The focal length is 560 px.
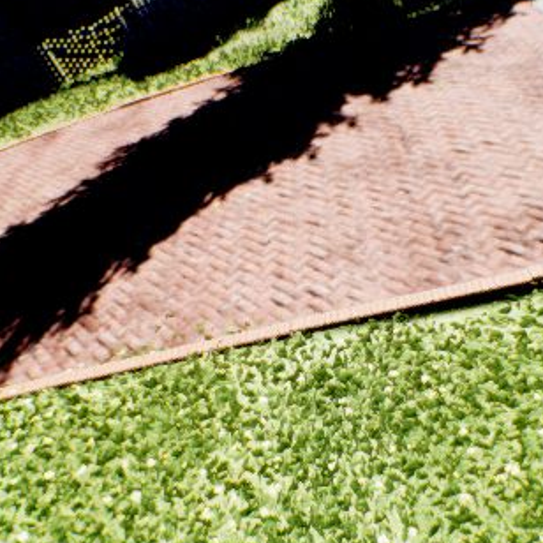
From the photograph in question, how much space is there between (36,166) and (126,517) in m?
10.6

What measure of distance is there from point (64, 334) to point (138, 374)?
1.71 metres

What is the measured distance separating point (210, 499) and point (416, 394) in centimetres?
194

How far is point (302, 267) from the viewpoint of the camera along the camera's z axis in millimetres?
6909

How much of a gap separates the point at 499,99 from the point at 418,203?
3.02 m

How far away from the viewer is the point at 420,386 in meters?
4.82

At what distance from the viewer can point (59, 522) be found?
502 cm

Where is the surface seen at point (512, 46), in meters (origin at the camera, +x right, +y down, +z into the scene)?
(4.57, -4.23, 10.31)

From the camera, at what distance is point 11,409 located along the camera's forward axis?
6434mm

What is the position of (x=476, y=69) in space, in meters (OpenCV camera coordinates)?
(3.76, -3.65, 9.98)

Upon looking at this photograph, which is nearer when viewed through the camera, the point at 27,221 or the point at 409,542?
the point at 409,542

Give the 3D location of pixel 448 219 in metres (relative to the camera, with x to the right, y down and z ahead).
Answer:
(2.20, -0.63, 6.74)

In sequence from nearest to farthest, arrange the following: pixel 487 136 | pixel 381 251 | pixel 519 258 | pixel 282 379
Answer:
pixel 282 379 → pixel 519 258 → pixel 381 251 → pixel 487 136

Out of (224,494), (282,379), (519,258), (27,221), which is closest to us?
(224,494)

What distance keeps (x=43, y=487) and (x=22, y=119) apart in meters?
14.7

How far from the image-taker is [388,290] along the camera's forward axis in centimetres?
608

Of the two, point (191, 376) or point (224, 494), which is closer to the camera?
point (224, 494)

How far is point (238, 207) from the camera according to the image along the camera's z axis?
8630 mm

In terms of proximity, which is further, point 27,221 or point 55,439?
point 27,221

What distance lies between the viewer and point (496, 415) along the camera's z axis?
4393 millimetres

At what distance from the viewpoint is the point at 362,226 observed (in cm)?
720

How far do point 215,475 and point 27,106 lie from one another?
1710cm

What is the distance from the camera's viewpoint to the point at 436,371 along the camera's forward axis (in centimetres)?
490
